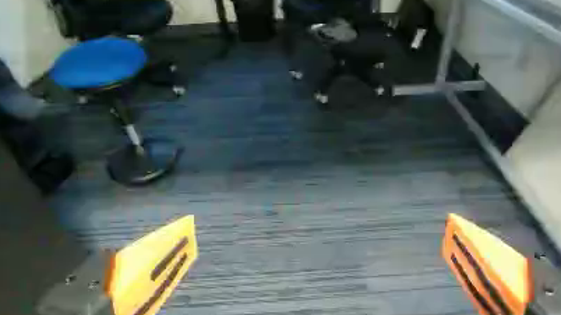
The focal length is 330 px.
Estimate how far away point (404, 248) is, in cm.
120.4
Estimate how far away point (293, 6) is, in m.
1.811
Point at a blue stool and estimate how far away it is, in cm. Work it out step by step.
Position in the image: (96, 68)
Edge pixels: (83, 41), (165, 174)
Apparent size = √((165 − 83)² + (174 − 41)²) = 156 px
Actual size ≈ 61.6 cm
Distance from the camera = focal length × actual size ÷ apparent size = 330 × 61.6 ÷ 156 = 130.3 cm
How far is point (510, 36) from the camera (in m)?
1.714
